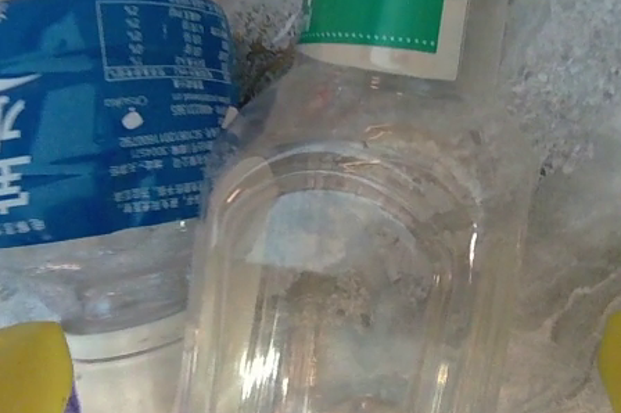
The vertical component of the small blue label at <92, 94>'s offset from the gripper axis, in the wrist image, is 37 mm up.
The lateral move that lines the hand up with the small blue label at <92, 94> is 44 mm to the left.
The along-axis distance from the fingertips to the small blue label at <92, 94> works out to 23 mm.
